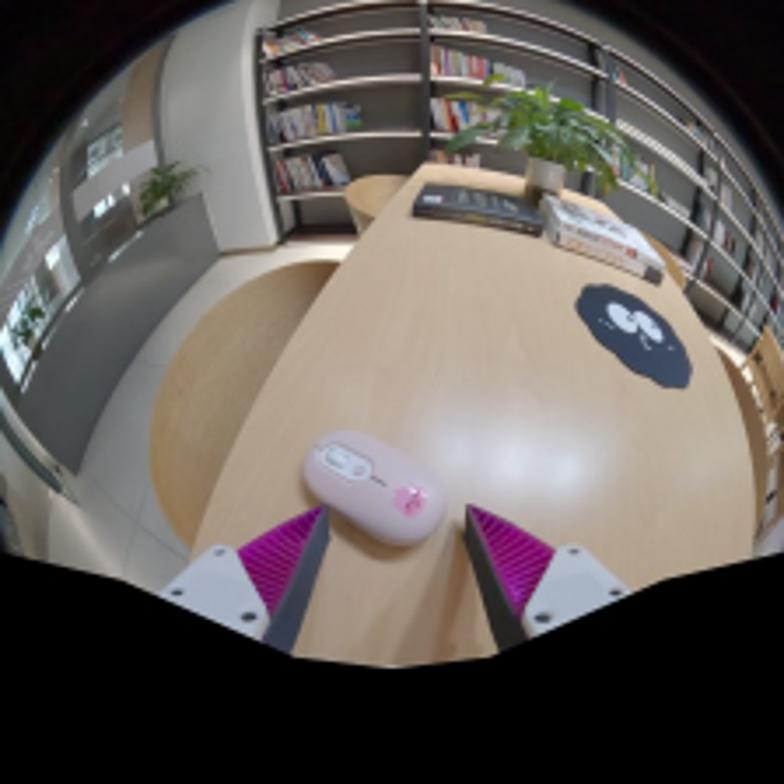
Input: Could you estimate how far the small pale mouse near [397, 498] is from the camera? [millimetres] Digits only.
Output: 177
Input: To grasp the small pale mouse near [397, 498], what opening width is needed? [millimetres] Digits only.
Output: 53
